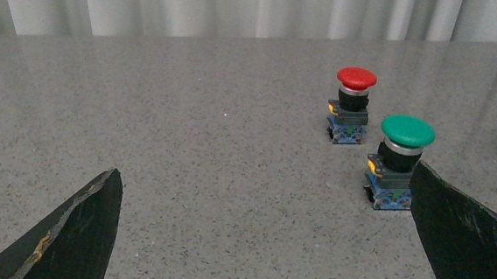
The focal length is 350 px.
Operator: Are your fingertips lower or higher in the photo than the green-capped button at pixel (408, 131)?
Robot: lower
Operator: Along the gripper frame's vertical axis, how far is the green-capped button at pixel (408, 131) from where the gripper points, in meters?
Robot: down by 0.081 m
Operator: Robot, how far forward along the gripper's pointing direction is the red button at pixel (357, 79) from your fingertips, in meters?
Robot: 0.231 m
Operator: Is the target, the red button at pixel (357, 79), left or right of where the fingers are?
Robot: right
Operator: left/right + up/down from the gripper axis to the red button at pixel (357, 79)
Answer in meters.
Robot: right by 0.119 m; down by 0.081 m
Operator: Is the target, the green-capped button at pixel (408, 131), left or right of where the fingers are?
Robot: right
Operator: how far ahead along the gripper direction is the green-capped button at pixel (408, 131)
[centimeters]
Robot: 14.1 cm
